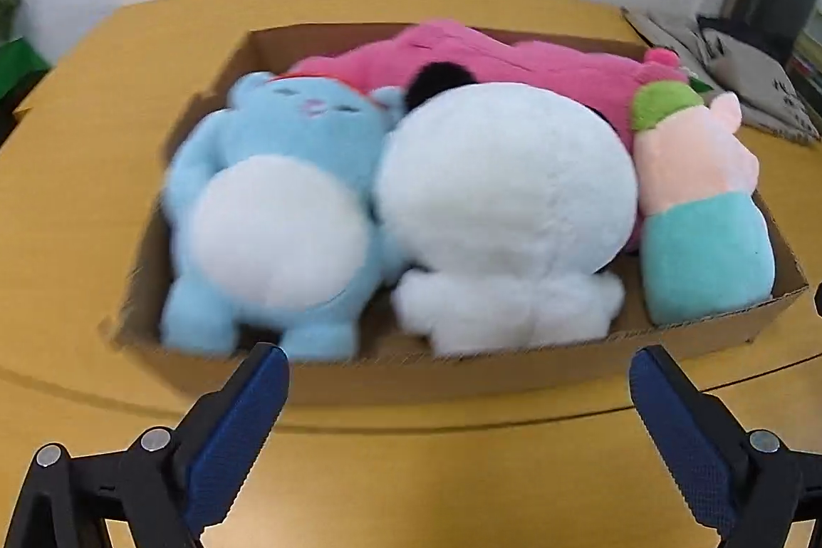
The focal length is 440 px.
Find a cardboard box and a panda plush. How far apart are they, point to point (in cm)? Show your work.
Cardboard box: at (395, 369), depth ≈ 19.0 cm
Panda plush: at (506, 195), depth ≈ 20.8 cm
Gap in the image plane ≈ 9.5 cm
Depth gap = 20.8 - 19.0 = 1.8 cm
Distance = sqrt(gap in the image plane^2 + depth gap^2) = sqrt(9.5^2 + 1.8^2) = 9.7 cm
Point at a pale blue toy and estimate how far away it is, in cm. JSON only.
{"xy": [277, 236], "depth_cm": 20.4}
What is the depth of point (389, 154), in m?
0.238
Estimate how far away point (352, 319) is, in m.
0.239
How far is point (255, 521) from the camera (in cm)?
18.6
